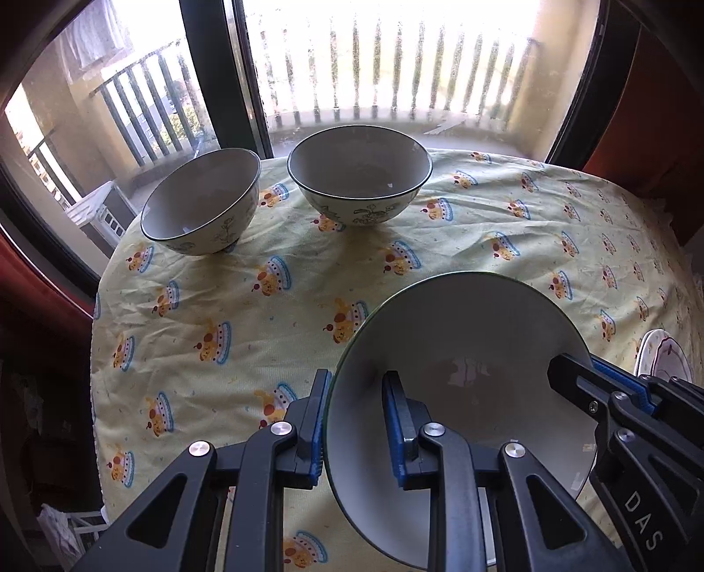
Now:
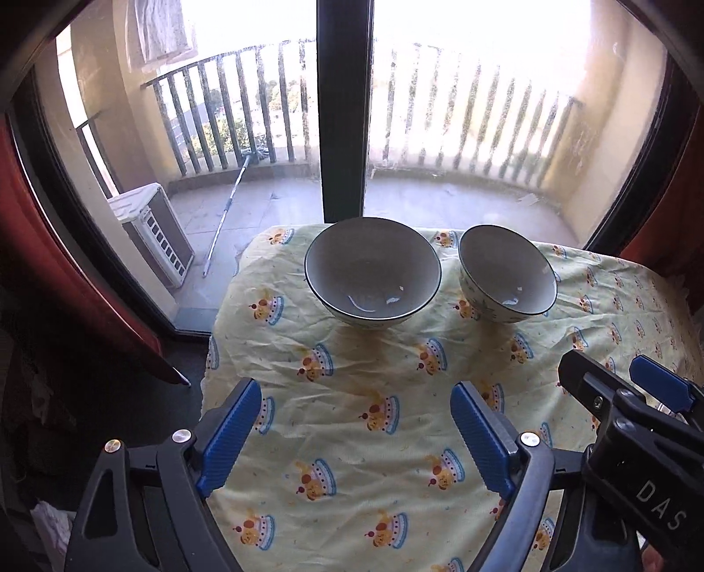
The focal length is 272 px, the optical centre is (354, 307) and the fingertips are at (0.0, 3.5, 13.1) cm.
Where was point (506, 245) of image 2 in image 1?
[375, 145]
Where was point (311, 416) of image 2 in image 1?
[158, 349]
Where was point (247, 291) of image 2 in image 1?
[127, 248]
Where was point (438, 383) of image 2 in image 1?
[277, 305]
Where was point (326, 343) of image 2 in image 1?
[178, 279]
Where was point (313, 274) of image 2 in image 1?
[148, 217]
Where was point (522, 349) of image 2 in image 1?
[402, 258]
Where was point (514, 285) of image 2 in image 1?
[383, 183]
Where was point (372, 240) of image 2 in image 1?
[211, 174]
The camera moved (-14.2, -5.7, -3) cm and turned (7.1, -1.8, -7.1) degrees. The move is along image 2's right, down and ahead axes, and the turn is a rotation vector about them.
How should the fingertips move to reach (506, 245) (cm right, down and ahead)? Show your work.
Match in image 1: (375, 145)
Lens distortion: too large to triangulate
Estimated depth ≈ 28.8 cm
Right of the camera ≈ 18.5 cm
Down from the camera ≈ -7.6 cm
From the fingertips = (right, down, depth) - fingertips = (18.5, -7.6, 28.8) - (0.0, 3.5, 13.1) = (18.5, -11.1, 15.7) cm
Is that point where the fingertips would close? no
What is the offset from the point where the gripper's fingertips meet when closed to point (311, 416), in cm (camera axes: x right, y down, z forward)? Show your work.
Match in image 1: (158, 349)
Lens distortion: too large to triangulate
Estimated depth ≈ 23.2 cm
Right of the camera ≈ -4.0 cm
Down from the camera ≈ 9.9 cm
From the fingertips = (right, down, depth) - fingertips = (-4.0, 9.9, 23.2) - (0.0, 3.5, 13.1) = (-4.0, 6.4, 10.1) cm
Is that point where the fingertips would close? no
